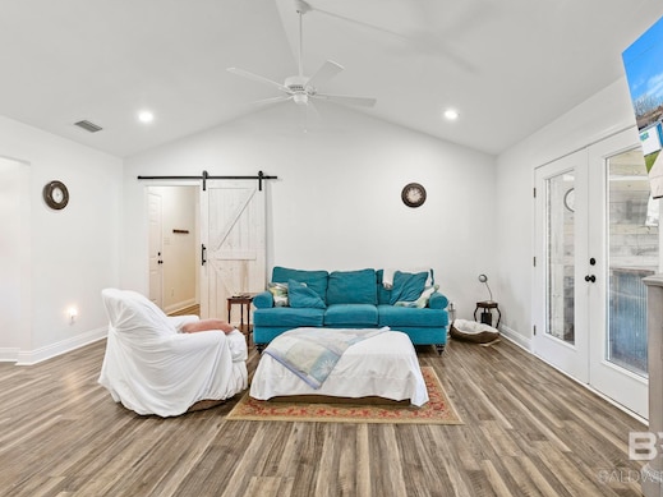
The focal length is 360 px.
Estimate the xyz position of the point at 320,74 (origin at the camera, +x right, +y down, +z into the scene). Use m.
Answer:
(-0.08, -1.35, 2.80)

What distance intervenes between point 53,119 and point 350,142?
354 centimetres

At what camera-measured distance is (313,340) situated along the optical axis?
9.96 ft

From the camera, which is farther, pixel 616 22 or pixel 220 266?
pixel 220 266

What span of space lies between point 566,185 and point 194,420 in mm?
3880

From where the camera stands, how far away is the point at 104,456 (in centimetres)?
224

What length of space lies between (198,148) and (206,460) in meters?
4.45

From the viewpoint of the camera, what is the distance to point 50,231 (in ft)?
14.2

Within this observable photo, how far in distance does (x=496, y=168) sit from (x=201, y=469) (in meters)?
5.04

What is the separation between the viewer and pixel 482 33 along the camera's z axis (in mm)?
2712

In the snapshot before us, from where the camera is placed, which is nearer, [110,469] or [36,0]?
[110,469]

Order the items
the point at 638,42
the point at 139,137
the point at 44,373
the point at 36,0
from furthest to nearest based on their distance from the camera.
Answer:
the point at 139,137
the point at 44,373
the point at 36,0
the point at 638,42

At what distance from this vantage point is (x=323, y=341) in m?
3.03

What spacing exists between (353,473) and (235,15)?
3678mm

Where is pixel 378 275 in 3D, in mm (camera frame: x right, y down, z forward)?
(658, 363, 4942)

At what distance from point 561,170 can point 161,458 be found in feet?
13.3

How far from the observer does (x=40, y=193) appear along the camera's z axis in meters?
4.21

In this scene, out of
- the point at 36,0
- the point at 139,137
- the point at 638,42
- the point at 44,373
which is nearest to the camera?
the point at 638,42

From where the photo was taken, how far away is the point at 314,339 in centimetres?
307

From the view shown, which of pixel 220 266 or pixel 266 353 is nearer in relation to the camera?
pixel 266 353

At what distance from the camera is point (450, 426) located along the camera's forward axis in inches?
98.0

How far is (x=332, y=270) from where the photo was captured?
536 cm

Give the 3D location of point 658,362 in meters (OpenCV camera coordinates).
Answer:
(1.55, 0.54, 1.65)
